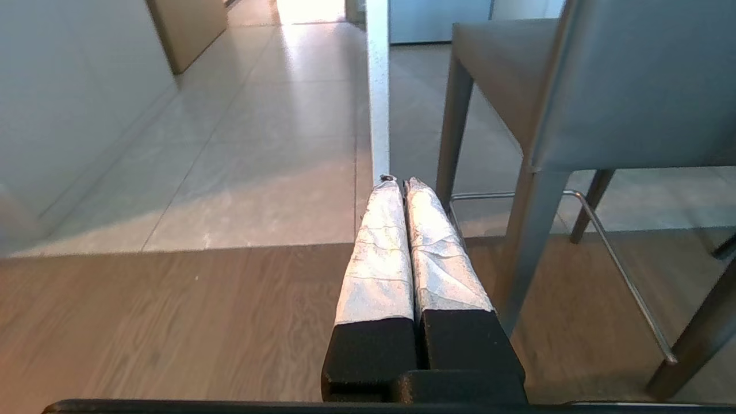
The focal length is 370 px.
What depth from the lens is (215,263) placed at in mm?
1016

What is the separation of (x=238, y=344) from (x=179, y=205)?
0.583 m

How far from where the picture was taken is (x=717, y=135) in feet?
1.174

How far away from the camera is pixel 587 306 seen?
89.4 centimetres

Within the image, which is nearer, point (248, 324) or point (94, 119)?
point (248, 324)

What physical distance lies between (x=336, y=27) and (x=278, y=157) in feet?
5.604

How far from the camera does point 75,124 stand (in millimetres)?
1217

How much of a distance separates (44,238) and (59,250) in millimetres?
94

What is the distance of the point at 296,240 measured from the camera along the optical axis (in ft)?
3.536

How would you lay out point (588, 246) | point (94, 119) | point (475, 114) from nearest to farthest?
point (588, 246) < point (94, 119) < point (475, 114)

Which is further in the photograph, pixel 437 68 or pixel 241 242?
pixel 437 68

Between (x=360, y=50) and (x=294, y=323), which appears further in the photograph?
(x=360, y=50)

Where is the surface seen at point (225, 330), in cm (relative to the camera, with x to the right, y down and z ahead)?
(-34.1, 27.8, 86.5)

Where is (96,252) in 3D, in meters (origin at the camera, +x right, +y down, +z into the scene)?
(-0.787, 0.117, 1.052)

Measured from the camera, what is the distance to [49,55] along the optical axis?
3.683ft

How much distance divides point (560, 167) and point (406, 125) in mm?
1242

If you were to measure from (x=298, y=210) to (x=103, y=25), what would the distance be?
1035mm

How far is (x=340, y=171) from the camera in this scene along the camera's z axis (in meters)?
1.343

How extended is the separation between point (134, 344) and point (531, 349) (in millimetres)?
894

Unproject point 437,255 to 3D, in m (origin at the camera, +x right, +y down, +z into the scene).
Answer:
(0.017, 0.011, 0.098)

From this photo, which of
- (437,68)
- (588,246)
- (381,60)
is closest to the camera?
(381,60)

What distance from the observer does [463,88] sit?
29.30 inches

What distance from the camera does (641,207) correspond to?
1.145 metres
